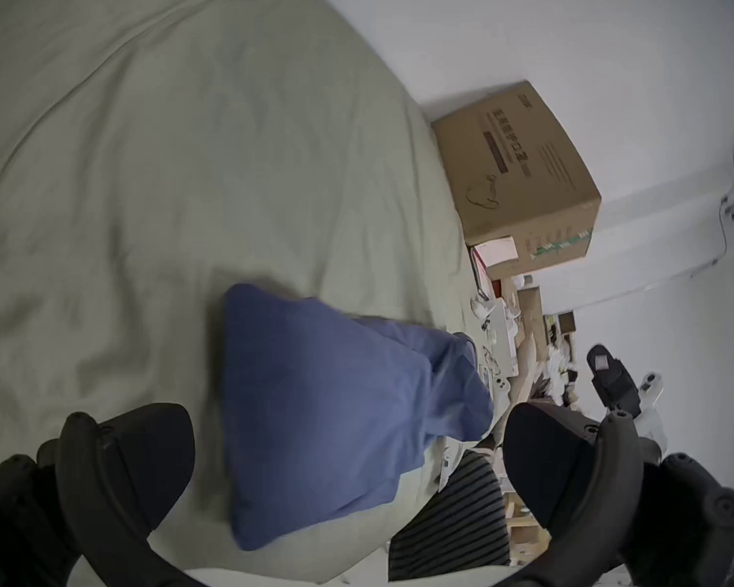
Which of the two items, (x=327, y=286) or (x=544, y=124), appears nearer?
(x=327, y=286)

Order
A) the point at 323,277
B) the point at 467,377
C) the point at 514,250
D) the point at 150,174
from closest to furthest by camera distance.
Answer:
1. the point at 150,174
2. the point at 323,277
3. the point at 467,377
4. the point at 514,250

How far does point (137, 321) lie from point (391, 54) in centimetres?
107.2

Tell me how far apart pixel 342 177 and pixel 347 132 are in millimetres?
99

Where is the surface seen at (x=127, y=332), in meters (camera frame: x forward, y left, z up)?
(0.103, 0.117, -0.021)

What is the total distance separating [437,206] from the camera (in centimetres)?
66.3

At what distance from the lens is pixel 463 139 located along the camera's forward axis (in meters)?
0.956

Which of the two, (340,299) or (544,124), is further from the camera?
(544,124)

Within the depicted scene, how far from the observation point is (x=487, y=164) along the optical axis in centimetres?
88.5

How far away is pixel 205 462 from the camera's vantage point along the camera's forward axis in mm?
120

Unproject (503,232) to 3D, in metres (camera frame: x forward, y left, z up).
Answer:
(0.835, -0.451, 0.195)

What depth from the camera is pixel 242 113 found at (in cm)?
19.3

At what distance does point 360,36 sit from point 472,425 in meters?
1.034

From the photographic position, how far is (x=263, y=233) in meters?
0.193

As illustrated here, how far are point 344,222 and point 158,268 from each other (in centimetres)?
19.5

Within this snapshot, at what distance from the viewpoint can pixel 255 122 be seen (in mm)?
204

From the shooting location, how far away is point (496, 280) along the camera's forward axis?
4.122ft

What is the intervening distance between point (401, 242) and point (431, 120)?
971mm

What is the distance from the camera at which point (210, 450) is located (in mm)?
125

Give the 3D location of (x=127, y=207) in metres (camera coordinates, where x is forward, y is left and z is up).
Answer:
(0.110, 0.130, 0.046)

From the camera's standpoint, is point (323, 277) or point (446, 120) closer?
point (323, 277)

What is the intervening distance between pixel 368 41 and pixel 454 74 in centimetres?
36.4

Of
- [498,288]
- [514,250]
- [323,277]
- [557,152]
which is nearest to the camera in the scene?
[323,277]
